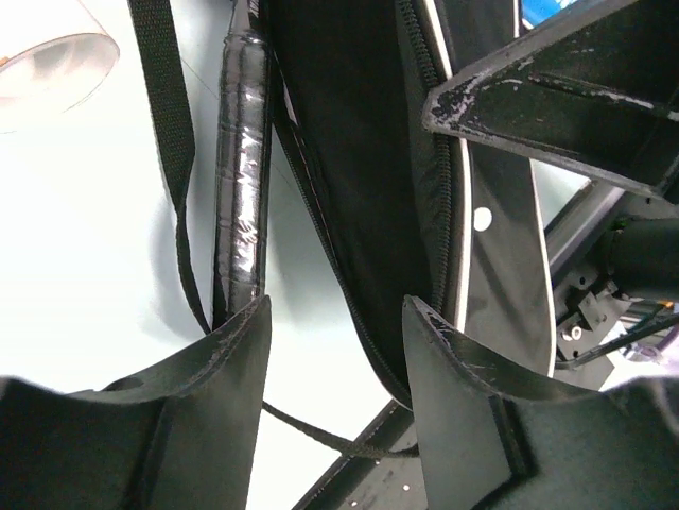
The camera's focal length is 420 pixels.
### What distance separates the surface at [388, 179] from the camera in cm?
16.8

### What's the distance from my viewpoint to the surface at [524, 475] in cm?
5.7

### What's the straight distance from the surface at [18, 363] over to the surface at [226, 191] in cm?
13.0

### Please tell me the depth of the surface at [226, 191] as seen from the camera. (in cm)
18.0

### How far is the surface at [195, 276] from me, looking through this camera in cm?
21.9

### does the surface at [18, 363] sit further than 30 cm away from the lens
no

### Find how much deeper the surface at [638, 169] is than the surface at [213, 398] in this image. (in cm)
5.2

